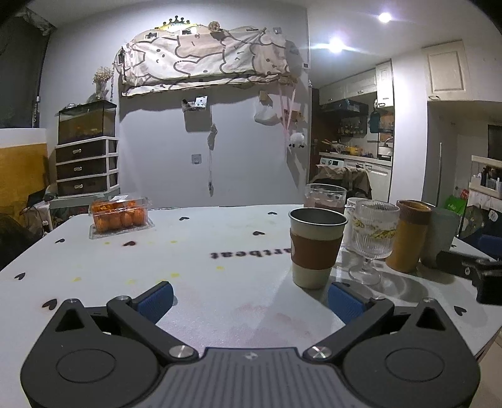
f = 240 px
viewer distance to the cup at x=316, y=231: 29 cm
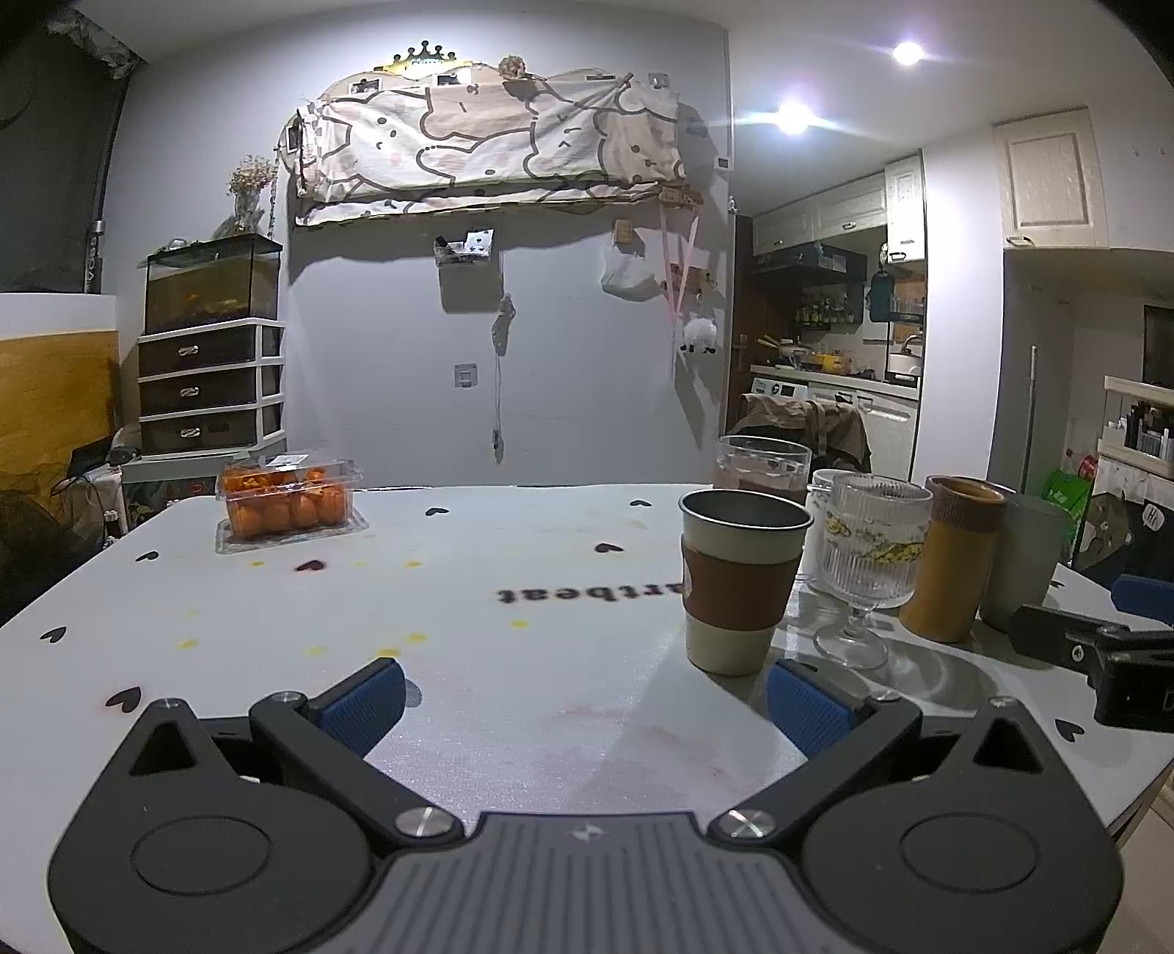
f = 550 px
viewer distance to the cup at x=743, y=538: 30 cm
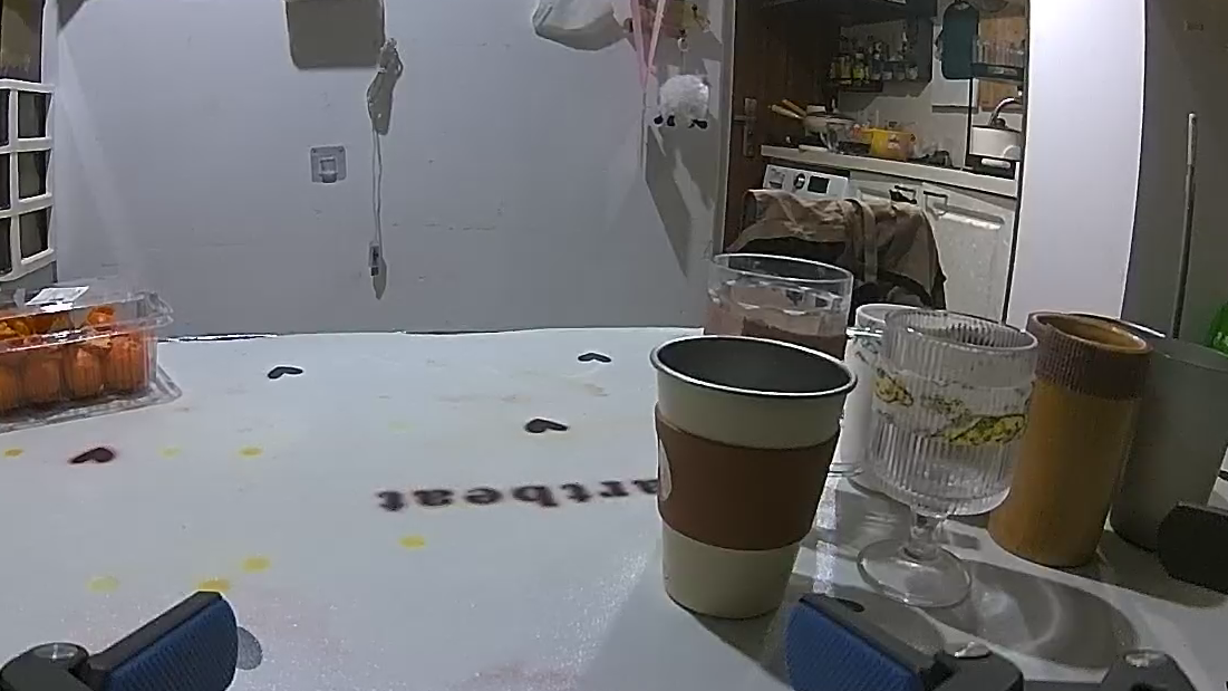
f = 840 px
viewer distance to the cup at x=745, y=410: 30 cm
